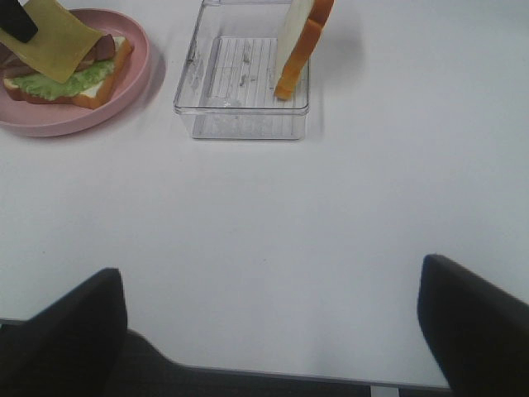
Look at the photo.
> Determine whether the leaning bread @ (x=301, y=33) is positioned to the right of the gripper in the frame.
Yes.
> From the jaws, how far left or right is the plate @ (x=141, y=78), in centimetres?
Left: 12.8cm.
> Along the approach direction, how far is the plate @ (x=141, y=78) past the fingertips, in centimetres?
Approximately 37.2cm.
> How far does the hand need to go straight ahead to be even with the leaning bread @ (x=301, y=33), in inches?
Approximately 12.1in.
